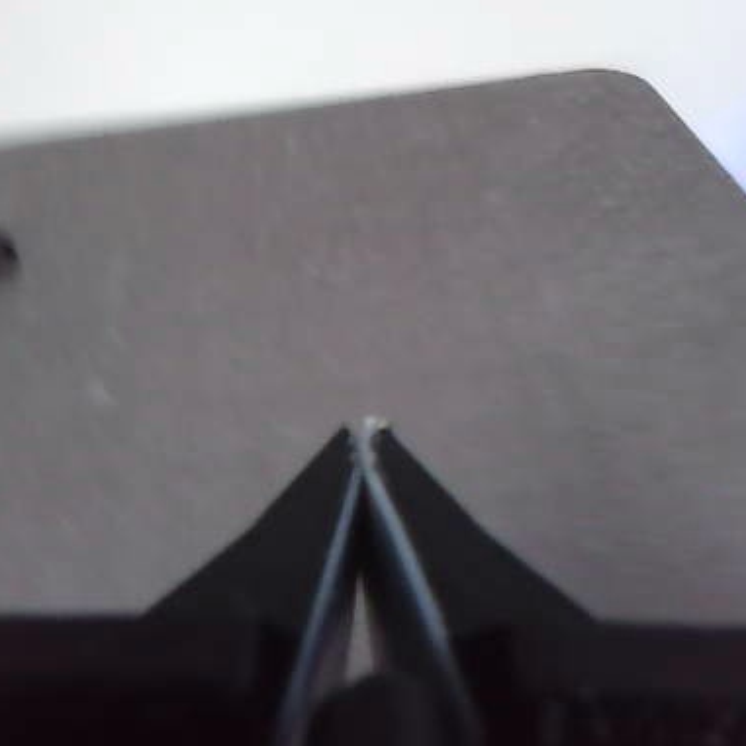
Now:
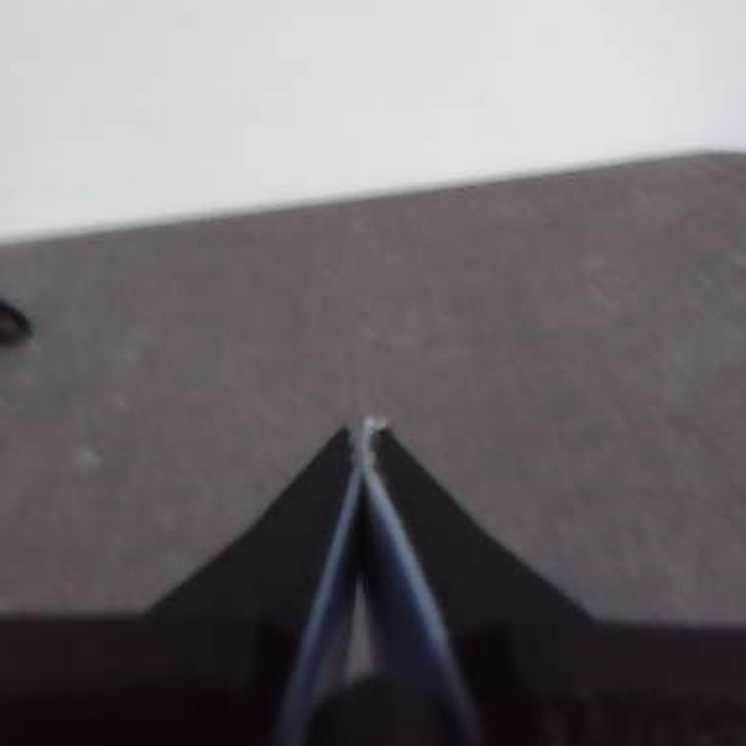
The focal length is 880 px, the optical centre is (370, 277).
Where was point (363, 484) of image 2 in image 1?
on the gripper
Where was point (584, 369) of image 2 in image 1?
[481, 310]
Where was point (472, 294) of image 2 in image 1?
[395, 230]
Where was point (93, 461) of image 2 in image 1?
[105, 396]
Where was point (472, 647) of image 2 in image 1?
on the gripper
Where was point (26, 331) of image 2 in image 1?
[16, 260]
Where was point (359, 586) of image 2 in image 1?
on the gripper
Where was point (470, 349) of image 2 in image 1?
[394, 288]
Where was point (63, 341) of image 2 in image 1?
[51, 273]
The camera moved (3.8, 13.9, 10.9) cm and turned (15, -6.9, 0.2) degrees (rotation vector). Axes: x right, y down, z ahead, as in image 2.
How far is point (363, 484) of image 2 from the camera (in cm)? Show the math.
In image 1: it moves with the camera, so can't triangulate
Depth by eye ≈ 10.9 cm
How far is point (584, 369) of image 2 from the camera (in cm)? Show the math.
In image 1: (481, 310)
Lens distortion: small
Without the rotation = (481, 310) rotated by (-15, 6.9, -0.2) degrees = (600, 552)
Disparity in y = 552 − 369 = 183 px
Pixels from centre = 552 − 277 = 275 px
Depth = (focal length × move down − pixels from centre × move ahead) ÷ disparity = (880 × 13.9 − 275 × 10.9) ÷ 183 = (12232 − 2997.5) ÷ 183 = 9234.5 ÷ 183 = 50.5 cm
